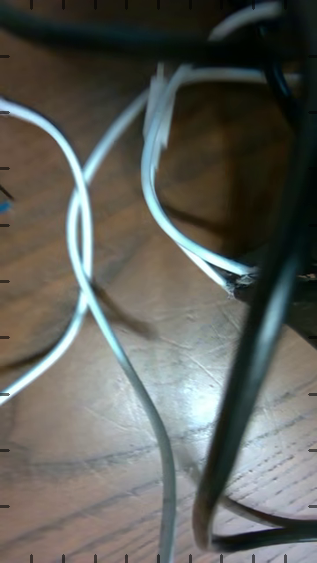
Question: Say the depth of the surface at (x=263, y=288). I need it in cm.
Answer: Approx. 7.7 cm.

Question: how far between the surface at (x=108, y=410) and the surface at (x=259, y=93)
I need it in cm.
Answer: Approx. 12.5 cm.

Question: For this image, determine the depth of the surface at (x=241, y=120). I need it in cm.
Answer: Approx. 9.9 cm.

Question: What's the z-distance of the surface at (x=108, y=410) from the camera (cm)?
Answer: Approx. 10.4 cm.

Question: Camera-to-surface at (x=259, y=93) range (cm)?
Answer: Approx. 9.9 cm.

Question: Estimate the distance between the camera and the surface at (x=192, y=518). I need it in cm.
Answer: Approx. 11.0 cm.

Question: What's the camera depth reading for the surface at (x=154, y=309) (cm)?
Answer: Approx. 10.2 cm.

